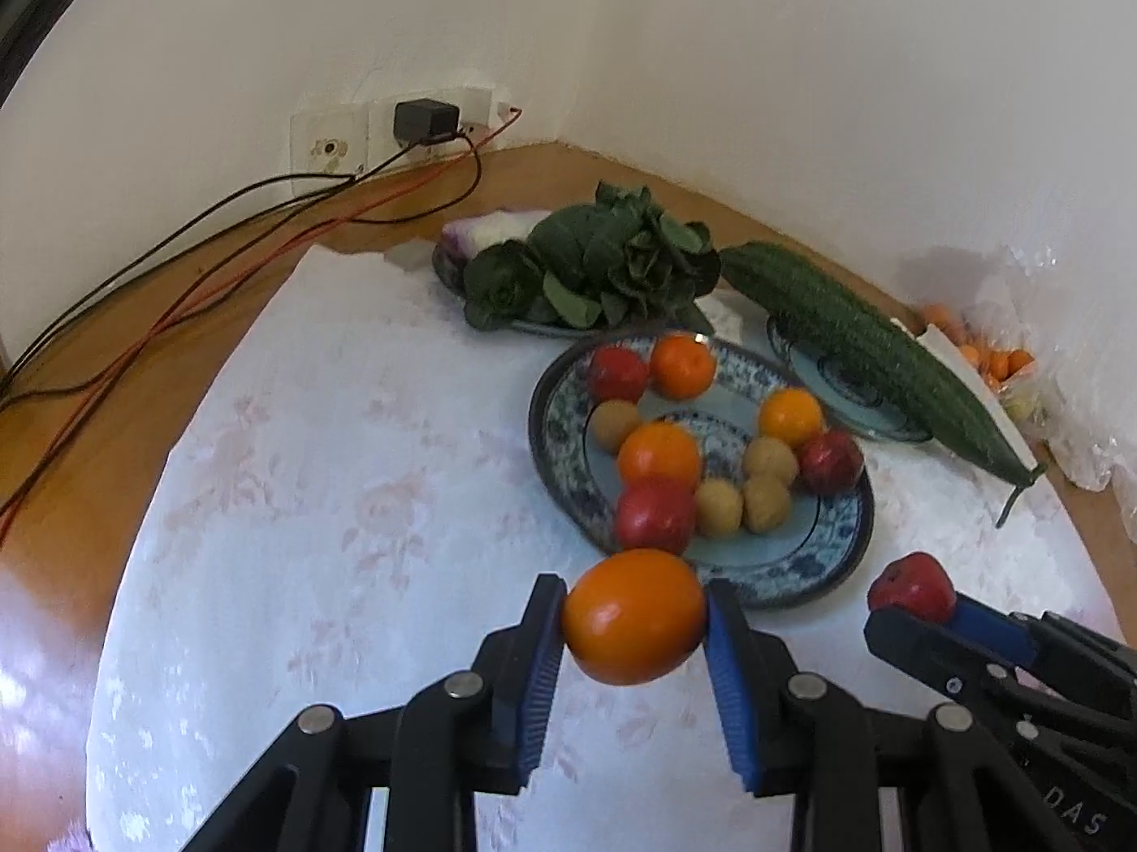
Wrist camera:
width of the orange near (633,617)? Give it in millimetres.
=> 33
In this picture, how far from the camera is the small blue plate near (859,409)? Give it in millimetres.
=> 313
